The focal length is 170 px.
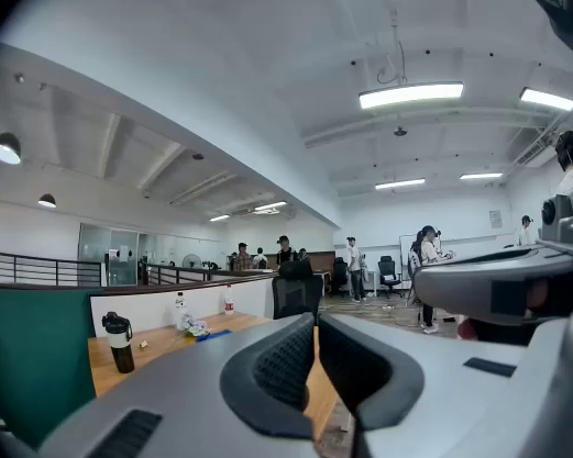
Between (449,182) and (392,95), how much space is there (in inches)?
172.44

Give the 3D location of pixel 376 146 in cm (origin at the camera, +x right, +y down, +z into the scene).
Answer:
(178.7, -171.3, 288.0)

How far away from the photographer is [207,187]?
447.9 cm

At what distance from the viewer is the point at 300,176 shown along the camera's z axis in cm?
279.0

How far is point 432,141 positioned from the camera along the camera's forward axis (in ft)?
7.763

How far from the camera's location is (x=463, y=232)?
10.613 ft

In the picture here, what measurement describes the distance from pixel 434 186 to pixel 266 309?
547.7 centimetres

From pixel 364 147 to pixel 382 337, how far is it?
3.733 meters

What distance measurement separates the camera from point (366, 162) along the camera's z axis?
3433 millimetres

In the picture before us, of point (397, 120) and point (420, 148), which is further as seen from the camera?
point (420, 148)

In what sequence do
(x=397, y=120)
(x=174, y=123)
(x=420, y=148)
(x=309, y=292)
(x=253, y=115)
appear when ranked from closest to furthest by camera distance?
(x=174, y=123), (x=309, y=292), (x=253, y=115), (x=397, y=120), (x=420, y=148)

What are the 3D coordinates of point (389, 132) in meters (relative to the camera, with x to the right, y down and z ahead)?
(1.836, -1.815, 2.445)

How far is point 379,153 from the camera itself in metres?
3.055

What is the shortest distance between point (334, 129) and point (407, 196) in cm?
335.9

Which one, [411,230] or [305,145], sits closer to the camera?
[305,145]

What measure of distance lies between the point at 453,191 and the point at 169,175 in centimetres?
822.2

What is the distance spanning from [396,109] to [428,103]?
1.756ft

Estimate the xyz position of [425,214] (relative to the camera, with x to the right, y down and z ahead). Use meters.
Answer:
(4.042, -0.457, 3.882)

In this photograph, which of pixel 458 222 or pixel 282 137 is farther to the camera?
pixel 458 222

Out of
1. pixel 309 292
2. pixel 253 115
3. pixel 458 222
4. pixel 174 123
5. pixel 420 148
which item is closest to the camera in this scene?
pixel 174 123

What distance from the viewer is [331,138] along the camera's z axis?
9.019 ft

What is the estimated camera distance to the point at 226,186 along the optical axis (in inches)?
182.88

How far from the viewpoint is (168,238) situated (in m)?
4.675
